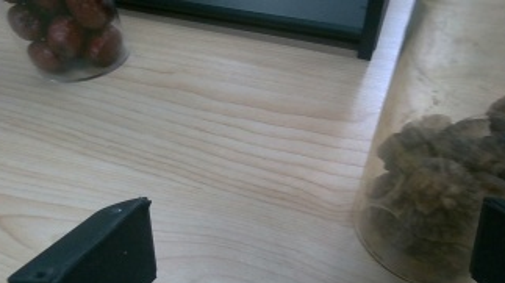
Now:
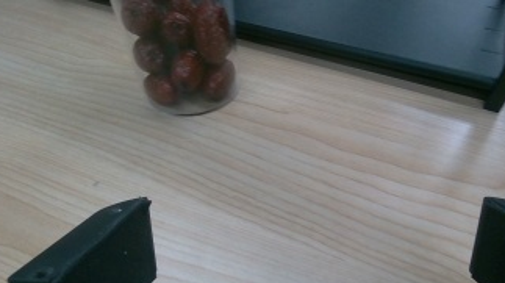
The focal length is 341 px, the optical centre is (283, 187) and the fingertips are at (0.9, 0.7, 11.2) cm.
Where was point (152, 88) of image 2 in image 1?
[34, 56]
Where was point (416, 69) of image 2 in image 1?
[294, 26]
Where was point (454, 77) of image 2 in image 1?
[327, 30]
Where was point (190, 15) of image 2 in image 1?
out of view
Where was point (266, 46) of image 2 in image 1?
[153, 14]
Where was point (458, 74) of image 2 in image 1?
[331, 27]
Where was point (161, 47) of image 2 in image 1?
[34, 13]
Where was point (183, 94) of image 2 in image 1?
[70, 61]
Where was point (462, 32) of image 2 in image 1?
out of view
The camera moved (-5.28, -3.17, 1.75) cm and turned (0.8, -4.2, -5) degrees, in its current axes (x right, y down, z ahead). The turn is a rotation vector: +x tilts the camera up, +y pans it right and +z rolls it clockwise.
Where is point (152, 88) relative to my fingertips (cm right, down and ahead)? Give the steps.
In image 1: (34, 56)
Lens distortion: small
Without the rotation = (34, 56) rotated by (-0.8, 4.2, 5) degrees = (83, 48)
Shift in x = 83 − 152 = -69 px
Pixels from centre = 83 − 283 = -200 px
Depth = (focal length × move right − pixels from centre × move ahead) ÷ shift = (341 × (-5.28) − (-200) × 1.75) ÷ (-69) = (-1800.48 − (-350)) ÷ (-69) = -1450.48 ÷ (-69) = 21.0 cm
Right of the camera = (x − centre x) × depth ÷ focal length = (152 − 283) × 21.0 ÷ 341 = -8.1 cm
Down from the camera = (y − centre y) × depth ÷ focal length = (88 − 187) × 21.0 ÷ 341 = -6.1 cm
Offset = (right, down, depth) − fingertips = (-8.1, -6.1, 21.0) − (0.9, 0.7, 11.2) = (-9.0, -6.8, 9.8) cm
Would closing now pinch that exact spot? no
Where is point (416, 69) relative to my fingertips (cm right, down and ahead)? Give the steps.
In image 1: (294, 26)
Lens distortion: small
Without the rotation = (294, 26) rotated by (-0.8, 4.2, 5) degrees = (333, 33)
Shift in x = 333 − 416 = -83 px
Pixels from centre = 333 − 283 = 50 px
Depth = (focal length × move right − pixels from centre × move ahead) ÷ shift = (341 × (-5.28) − 50 × 1.75) ÷ (-83) = (-1800.48 − 87.5) ÷ (-83) = -1887.98 ÷ (-83) = 22.7 cm
Right of the camera = (x − centre x) × depth ÷ focal length = (416 − 283) × 22.7 ÷ 341 = 8.9 cm
Down from the camera = (y − centre y) × depth ÷ focal length = (69 − 187) × 22.7 ÷ 341 = -7.9 cm
Offset = (right, down, depth) − fingertips = (8.9, -7.9, 22.7) − (0.9, 0.7, 11.2) = (8.0, -8.6, 11.5) cm
Would closing now pinch that exact spot? no
